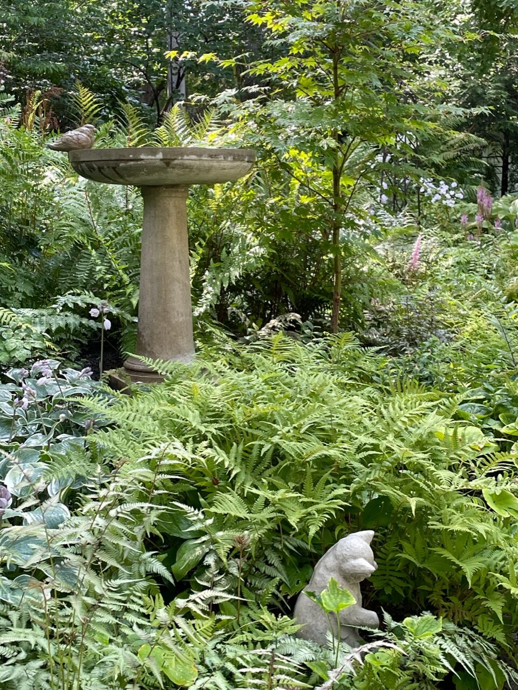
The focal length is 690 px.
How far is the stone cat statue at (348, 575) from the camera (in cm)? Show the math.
Opposite edges: (354, 532), (353, 648)
True span ≈ 30.7 cm
Span in the image = √((354 - 353)² + (648 - 532)²) = 116 px
Distance = focal length · true span / span in the image = 690 · 30.7 / 116 = 182.6 cm
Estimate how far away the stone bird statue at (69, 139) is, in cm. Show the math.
Opposite edges: (48, 147), (96, 129)
True span ≈ 27.5 cm
Span in the image = √((96 - 48)² + (147 - 129)²) = 51 px
Distance = focal length · true span / span in the image = 690 · 27.5 / 51 = 372.1 cm
